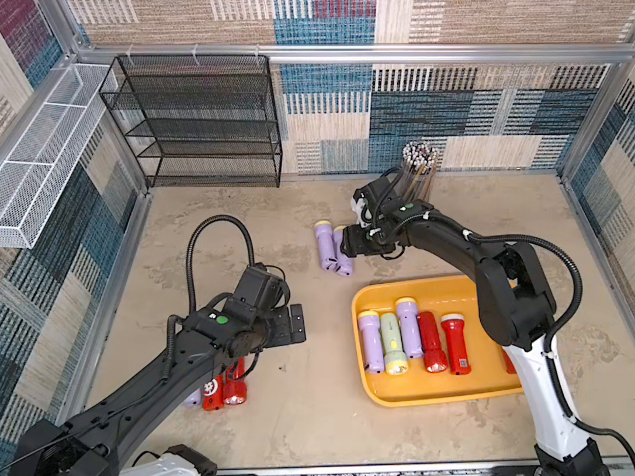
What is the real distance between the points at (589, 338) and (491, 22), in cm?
69.5
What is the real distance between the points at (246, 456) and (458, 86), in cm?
91.1
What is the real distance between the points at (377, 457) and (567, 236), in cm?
70.6
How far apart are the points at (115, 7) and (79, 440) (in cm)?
80.6
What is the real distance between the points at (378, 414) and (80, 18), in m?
0.987
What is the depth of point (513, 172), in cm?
126.2
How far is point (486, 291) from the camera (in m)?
0.612
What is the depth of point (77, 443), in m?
0.422
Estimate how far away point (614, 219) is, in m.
1.066
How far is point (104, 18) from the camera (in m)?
0.906
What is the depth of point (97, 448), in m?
0.422
